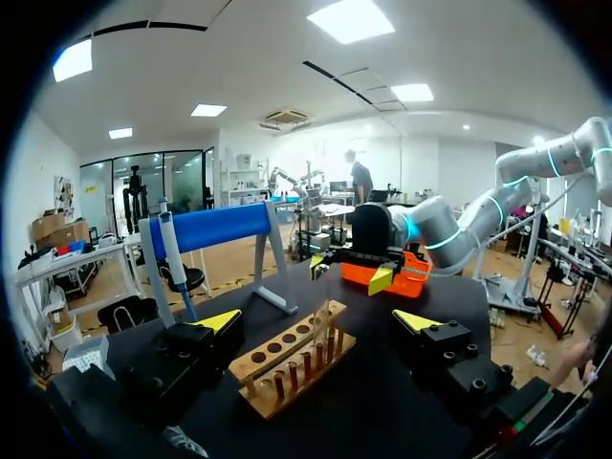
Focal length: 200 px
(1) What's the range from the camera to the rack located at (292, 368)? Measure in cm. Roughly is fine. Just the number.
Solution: 24
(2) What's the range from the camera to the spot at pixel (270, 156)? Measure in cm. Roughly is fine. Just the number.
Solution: 519
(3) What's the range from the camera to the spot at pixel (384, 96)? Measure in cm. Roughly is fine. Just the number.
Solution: 260
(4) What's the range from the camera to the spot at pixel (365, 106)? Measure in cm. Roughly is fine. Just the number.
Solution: 316
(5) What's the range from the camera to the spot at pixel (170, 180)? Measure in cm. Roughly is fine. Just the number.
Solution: 441
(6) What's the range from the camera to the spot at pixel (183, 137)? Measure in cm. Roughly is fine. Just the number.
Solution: 401
